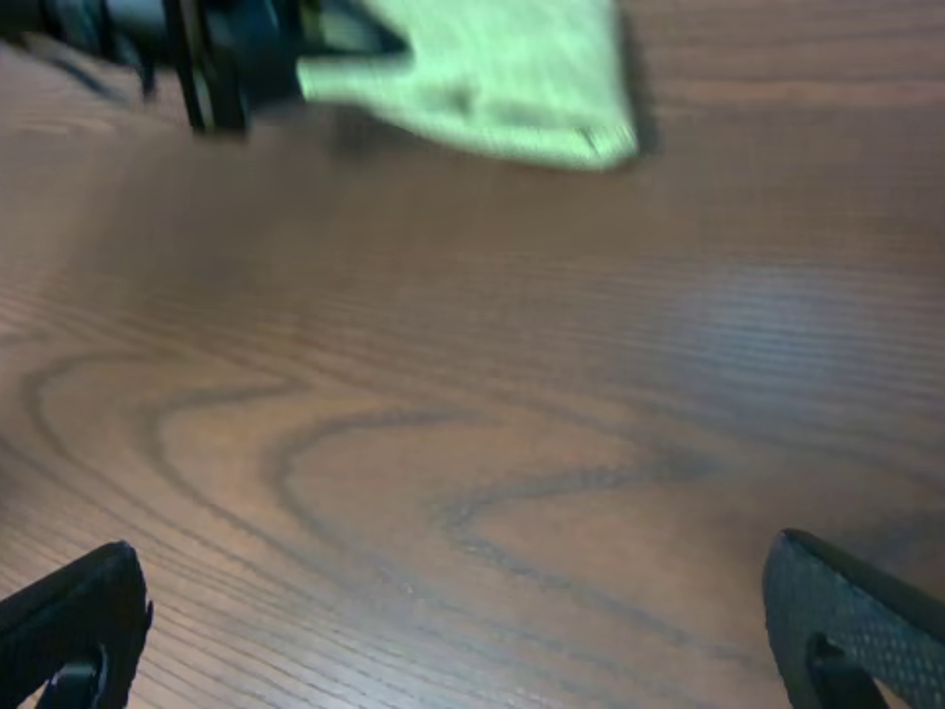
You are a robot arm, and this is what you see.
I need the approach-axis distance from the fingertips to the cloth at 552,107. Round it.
0.27 m.
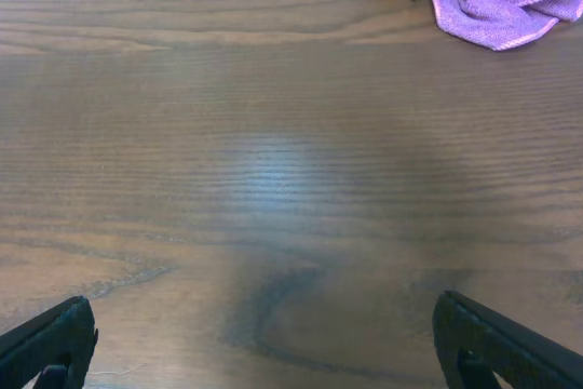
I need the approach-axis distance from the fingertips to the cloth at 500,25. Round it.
0.21 m.
